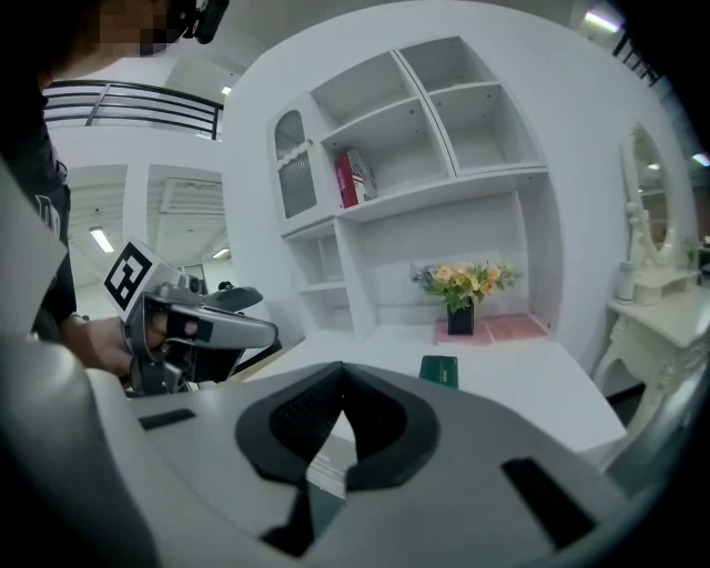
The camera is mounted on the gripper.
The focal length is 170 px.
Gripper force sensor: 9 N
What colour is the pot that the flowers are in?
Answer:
The flower pot is black.
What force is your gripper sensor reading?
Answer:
My gripper force sensor reads 9 N.
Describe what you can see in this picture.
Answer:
A gripper's jaws point towards a white desk with built-in shelves, a pot of flowers and a few other items, while a person on the left holds another gripper-like device.
Depth-wise, how much farther is point (422, 327) than the point @ (351, 179) (m)? Round it.
Answer:
~0.09 m
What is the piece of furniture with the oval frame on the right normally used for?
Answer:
It is a dressing table, normally used for getting ready in front of its mirror.
